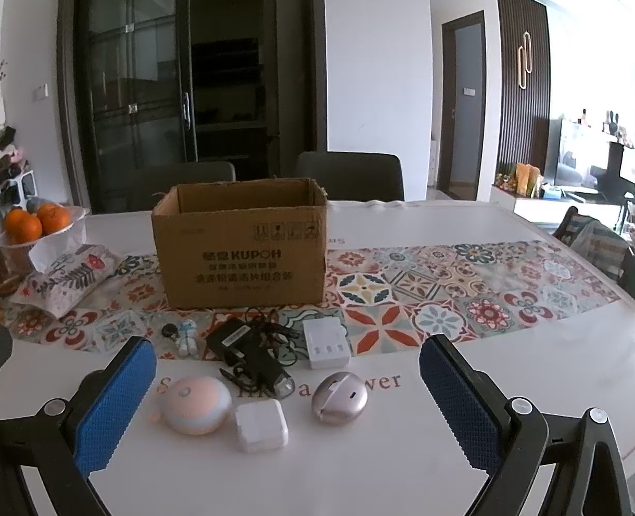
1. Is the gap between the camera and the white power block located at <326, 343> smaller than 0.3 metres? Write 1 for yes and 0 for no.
0
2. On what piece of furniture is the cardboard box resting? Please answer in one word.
Table
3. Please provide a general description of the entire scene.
A table with a white covering and a band of colourful patterned tiles printed across it holds a brown cardboard box, a bowl of orange fruit and several small items, including a black adapter with a cable and white and pinkish objects. Two black gripper jaws with blue pads extend into view from the lower left and right. Behind the table are dark chairs, a glass-fronted door or cabinet, and a bright area with a screen.
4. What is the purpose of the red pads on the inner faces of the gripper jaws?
The pads are blue, not red.
